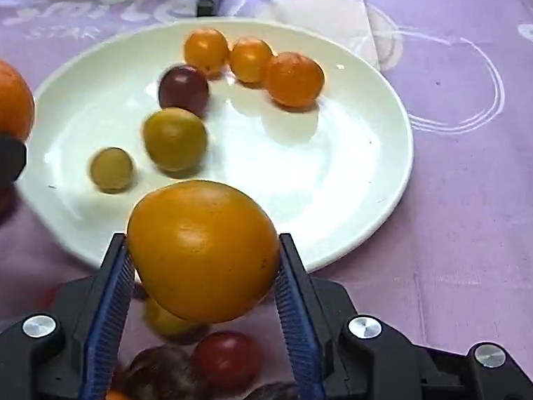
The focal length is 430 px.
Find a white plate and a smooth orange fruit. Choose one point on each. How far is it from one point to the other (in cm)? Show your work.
White plate: at (327, 172), depth ≈ 26.3 cm
Smooth orange fruit: at (203, 245), depth ≈ 9.7 cm
Gap across the image ≈ 7.8 cm
Depth gap = 26.3 - 9.7 = 16.6 cm
Distance = sqrt(gap across the image^2 + depth gap^2) = sqrt(7.8^2 + 16.6^2) = 18.3 cm
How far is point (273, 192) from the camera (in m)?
0.256
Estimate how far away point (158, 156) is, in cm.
25.9
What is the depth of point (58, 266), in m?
0.229
